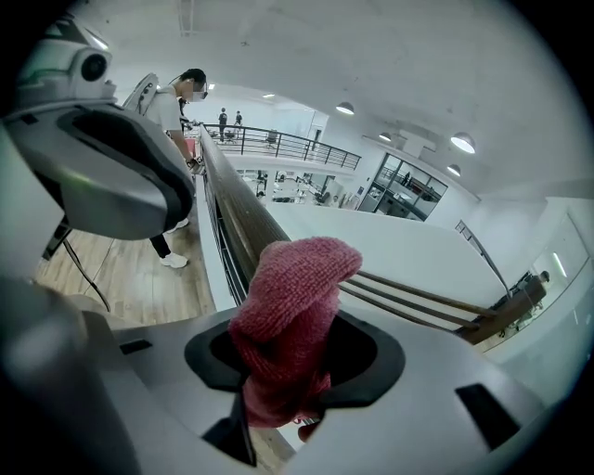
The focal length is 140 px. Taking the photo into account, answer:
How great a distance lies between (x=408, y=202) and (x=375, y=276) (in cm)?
692.5

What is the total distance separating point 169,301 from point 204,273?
40.0cm

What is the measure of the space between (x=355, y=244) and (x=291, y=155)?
4.717 m

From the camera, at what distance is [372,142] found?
623.2cm

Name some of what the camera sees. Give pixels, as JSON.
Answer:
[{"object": "rail", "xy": [237, 209]}, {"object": "cloth", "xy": [290, 316]}]

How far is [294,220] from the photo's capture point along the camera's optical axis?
9.450 feet

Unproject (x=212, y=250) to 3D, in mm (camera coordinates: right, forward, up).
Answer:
(-794, 1252, -158)

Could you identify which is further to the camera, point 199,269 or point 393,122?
point 393,122

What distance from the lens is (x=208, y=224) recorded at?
149.9 cm

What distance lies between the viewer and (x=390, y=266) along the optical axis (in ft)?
4.681

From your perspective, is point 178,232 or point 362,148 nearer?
point 178,232

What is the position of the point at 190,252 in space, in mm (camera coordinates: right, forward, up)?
(-1071, 1267, -198)

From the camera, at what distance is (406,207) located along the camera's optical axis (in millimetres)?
6163

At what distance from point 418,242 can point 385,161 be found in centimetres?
779.7

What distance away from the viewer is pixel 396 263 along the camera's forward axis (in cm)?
136.3

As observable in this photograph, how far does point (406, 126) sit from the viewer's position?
13.793 ft

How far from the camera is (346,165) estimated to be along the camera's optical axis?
7.280m

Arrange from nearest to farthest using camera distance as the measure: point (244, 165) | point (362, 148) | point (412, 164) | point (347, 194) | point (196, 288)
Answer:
point (196, 288) < point (244, 165) < point (412, 164) < point (362, 148) < point (347, 194)
